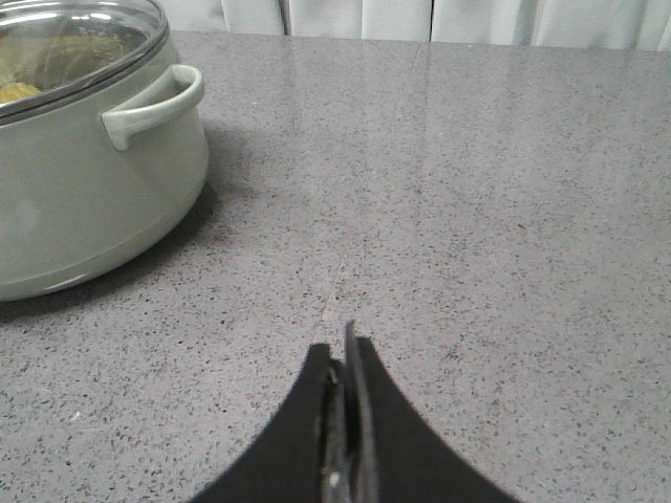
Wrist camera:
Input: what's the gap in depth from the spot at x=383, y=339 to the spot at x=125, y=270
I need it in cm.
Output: 6
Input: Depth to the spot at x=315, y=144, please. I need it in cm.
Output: 49
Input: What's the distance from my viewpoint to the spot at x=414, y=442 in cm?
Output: 7
